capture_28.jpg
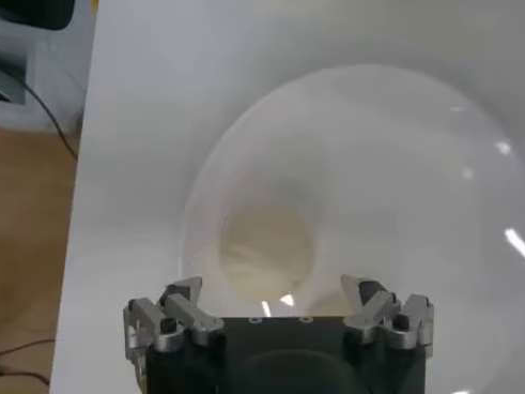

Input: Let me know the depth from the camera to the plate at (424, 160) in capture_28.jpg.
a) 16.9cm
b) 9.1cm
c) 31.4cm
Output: c
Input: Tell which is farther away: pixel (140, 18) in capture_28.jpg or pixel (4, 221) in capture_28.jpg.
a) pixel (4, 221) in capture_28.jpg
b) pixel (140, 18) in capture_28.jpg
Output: a
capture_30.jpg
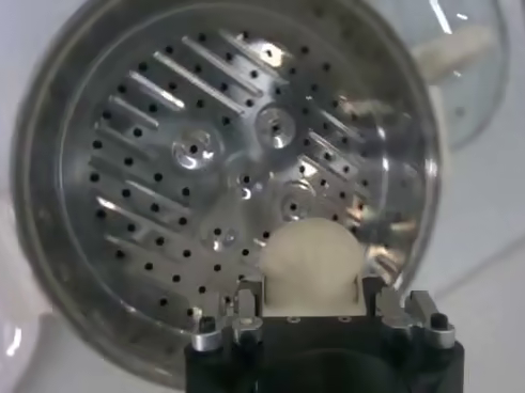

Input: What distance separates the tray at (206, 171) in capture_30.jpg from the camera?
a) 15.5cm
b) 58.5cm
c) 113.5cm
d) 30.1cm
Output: d
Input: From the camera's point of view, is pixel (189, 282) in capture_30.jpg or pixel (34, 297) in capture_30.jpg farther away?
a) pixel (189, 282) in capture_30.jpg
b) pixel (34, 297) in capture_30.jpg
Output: a
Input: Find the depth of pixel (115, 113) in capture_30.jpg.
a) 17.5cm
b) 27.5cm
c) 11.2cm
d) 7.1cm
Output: b
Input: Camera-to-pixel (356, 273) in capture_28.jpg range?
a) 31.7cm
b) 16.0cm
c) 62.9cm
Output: a
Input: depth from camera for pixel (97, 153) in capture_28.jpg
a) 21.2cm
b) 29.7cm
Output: b
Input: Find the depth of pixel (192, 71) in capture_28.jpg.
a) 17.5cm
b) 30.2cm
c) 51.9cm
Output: b
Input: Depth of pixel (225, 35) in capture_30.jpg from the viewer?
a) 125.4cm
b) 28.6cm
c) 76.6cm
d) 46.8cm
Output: b
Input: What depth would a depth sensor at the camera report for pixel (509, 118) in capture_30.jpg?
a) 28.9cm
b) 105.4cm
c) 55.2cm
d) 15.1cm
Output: c
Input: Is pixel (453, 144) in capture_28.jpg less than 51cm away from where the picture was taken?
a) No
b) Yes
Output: b
